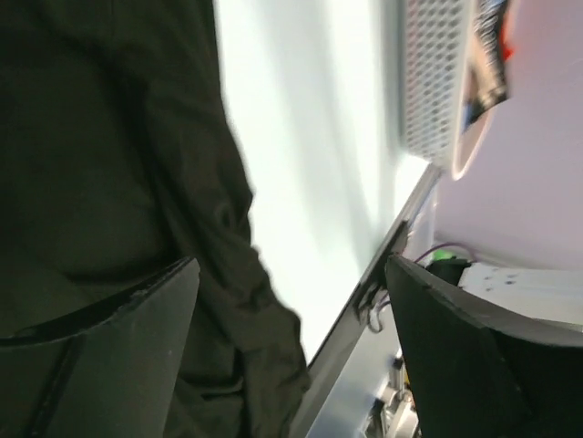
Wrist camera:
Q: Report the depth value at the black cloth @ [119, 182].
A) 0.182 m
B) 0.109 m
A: A) 0.182 m
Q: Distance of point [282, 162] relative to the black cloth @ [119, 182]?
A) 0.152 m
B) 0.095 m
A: A) 0.152 m
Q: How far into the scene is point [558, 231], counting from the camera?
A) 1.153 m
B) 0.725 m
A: B) 0.725 m
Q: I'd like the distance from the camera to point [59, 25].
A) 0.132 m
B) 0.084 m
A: A) 0.132 m
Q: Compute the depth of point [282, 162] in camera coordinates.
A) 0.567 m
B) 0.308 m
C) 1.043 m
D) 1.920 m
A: B) 0.308 m
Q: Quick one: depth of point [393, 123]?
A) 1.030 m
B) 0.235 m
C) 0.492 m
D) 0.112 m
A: C) 0.492 m
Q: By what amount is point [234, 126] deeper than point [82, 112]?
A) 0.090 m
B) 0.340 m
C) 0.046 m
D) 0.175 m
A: A) 0.090 m
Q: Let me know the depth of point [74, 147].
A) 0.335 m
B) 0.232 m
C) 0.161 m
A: C) 0.161 m
